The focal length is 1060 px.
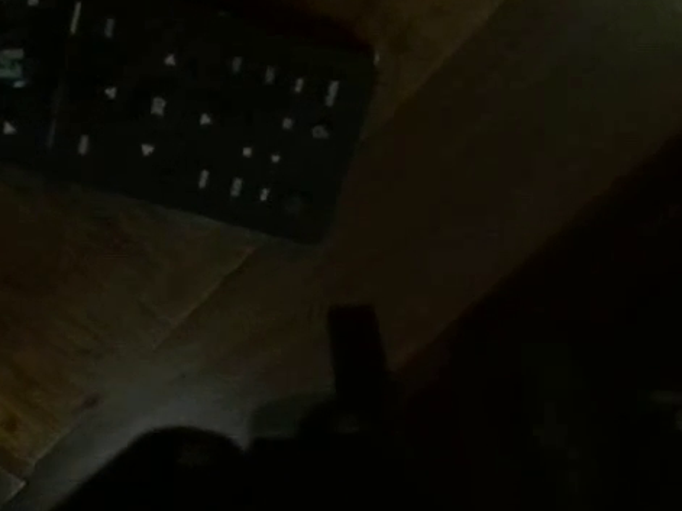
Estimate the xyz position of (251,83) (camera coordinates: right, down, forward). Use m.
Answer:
(-0.022, -0.043, 0.261)

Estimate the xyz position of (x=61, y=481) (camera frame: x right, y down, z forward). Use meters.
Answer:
(-0.094, 0.076, 0.352)

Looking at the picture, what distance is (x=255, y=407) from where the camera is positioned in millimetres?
339

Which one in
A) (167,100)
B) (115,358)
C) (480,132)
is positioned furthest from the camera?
(115,358)

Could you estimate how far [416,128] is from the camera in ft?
0.970

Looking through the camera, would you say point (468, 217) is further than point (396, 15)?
Yes

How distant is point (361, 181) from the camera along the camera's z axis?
30.2cm

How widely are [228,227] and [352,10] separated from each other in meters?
0.073

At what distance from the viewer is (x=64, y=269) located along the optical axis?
1.023ft

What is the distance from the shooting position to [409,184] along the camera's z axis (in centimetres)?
30.3

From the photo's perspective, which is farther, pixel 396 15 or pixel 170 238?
pixel 170 238

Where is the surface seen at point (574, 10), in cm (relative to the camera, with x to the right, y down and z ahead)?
(6.1, -6.4, 28.2)

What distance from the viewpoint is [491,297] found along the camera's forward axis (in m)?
0.327

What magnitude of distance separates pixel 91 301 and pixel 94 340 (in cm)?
1.4

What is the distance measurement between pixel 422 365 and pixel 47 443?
0.409ft

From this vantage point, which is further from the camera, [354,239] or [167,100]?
[354,239]

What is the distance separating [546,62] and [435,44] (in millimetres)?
31

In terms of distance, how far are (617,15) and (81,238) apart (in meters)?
0.161

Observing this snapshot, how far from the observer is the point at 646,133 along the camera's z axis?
29.9 cm

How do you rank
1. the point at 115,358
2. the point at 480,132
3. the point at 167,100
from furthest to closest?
1. the point at 115,358
2. the point at 480,132
3. the point at 167,100

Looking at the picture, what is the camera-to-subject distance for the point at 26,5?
9.79 inches

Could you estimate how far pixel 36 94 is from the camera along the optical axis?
0.259m

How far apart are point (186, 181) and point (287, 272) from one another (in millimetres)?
56
